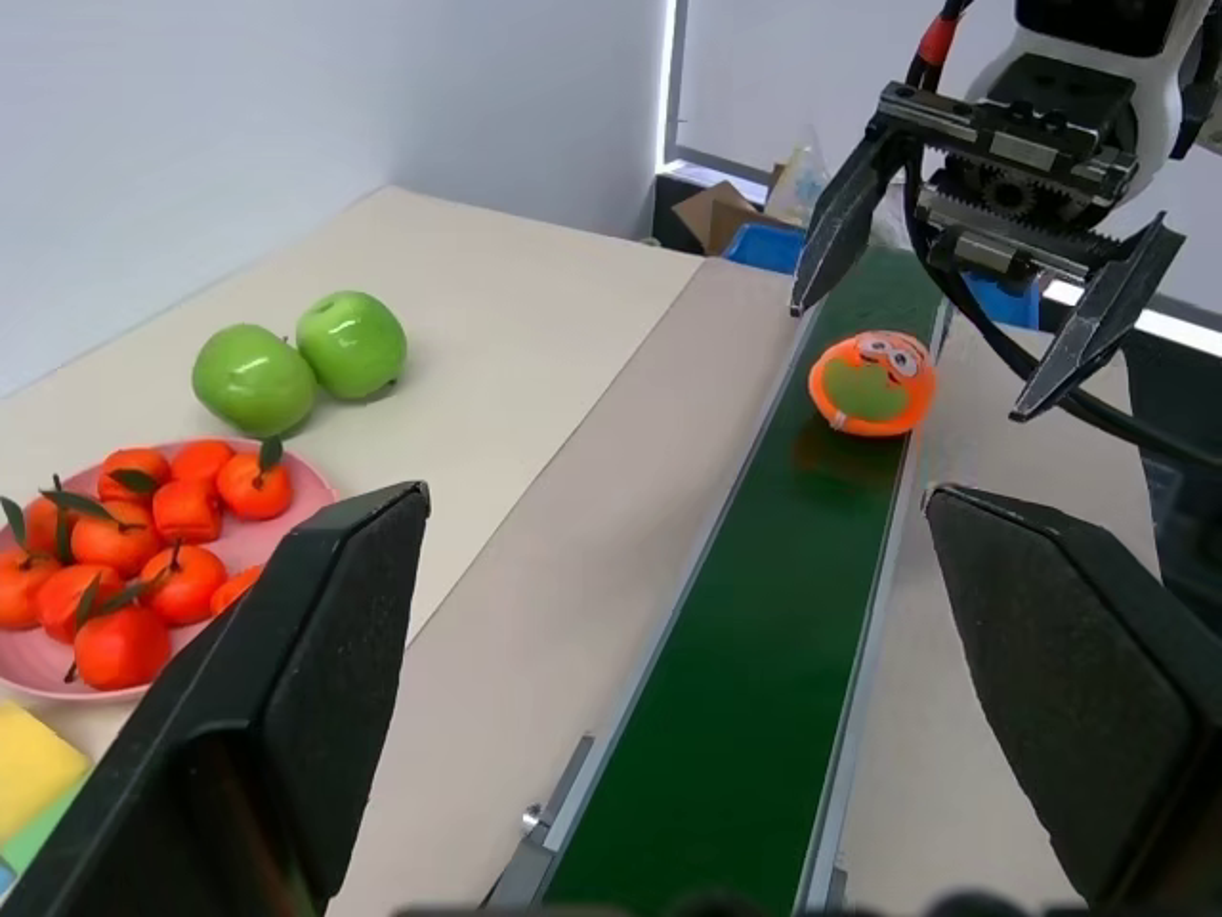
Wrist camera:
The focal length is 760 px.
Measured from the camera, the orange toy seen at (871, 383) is 40 cm away.
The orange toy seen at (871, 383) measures 7 cm across.
